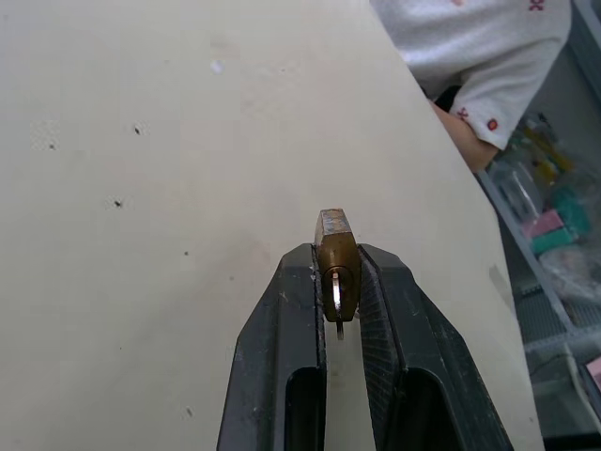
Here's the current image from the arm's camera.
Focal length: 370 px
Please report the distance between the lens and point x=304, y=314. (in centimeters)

6.9

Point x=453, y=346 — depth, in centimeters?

6.5

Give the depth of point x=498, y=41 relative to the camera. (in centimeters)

62.7

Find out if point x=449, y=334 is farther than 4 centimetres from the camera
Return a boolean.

true

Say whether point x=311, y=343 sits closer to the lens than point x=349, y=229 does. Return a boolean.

true

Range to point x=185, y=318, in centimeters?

9.0

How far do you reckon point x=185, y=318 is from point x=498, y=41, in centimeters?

73.6

